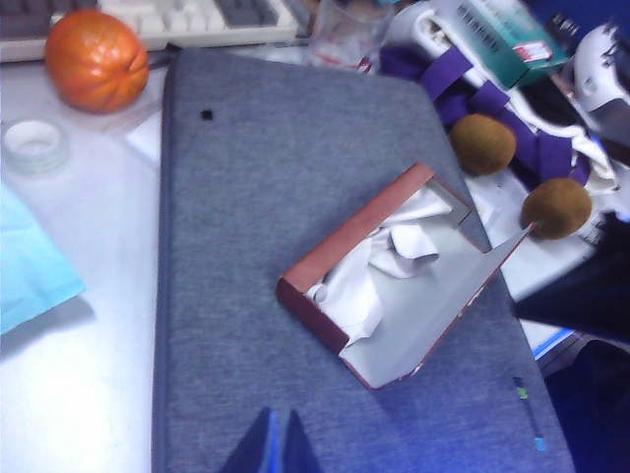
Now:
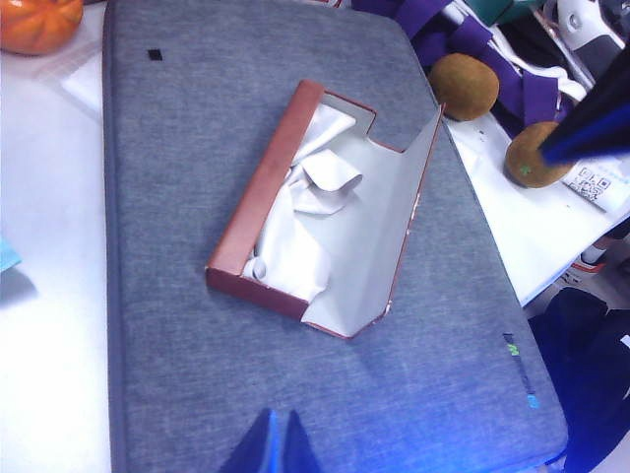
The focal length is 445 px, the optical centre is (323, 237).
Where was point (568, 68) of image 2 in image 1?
[584, 128]
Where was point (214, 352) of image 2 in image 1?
[244, 378]
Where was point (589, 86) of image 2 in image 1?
[604, 145]
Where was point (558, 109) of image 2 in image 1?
[573, 166]
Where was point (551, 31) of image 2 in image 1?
[568, 93]
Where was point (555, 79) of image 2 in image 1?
[570, 138]
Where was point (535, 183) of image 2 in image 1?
[551, 235]
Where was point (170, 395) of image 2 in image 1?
[205, 414]
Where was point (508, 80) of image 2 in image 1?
[524, 138]
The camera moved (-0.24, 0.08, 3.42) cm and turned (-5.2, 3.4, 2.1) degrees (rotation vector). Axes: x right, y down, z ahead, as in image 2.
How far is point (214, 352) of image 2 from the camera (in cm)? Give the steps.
Same point in image 1: (244, 378)
Lens distortion: small
Without the rotation = (244, 378) rotated by (5.2, -3.4, -2.1) degrees = (223, 339)
Disparity in y = 339 - 352 = -13 px
Pixels from centre = 339 - 237 = 102 px
Depth = (focal length × move down - pixels from centre × move ahead) / disparity = (445 × 0.08 - 102 × 3.42) / (-13) = (35.6 - 348.84) / (-13) = -313.24 / (-13) = 24.1 cm
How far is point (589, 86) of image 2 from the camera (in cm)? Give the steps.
Same point in image 1: (604, 145)
Lens distortion: small
Without the rotation = (604, 145) rotated by (5.2, -3.4, -2.1) degrees = (570, 96)
Disparity in x = 570 - 589 = -19 px
Pixels from centre = 570 - 323 = 247 px
Depth = (focal length × move right - pixels from centre × move ahead) / disparity = (445 × (-0.24) - 247 × 3.42) / (-19) = (-106.8 - 844.74) / (-19) = -951.54 / (-19) = 50.1 cm
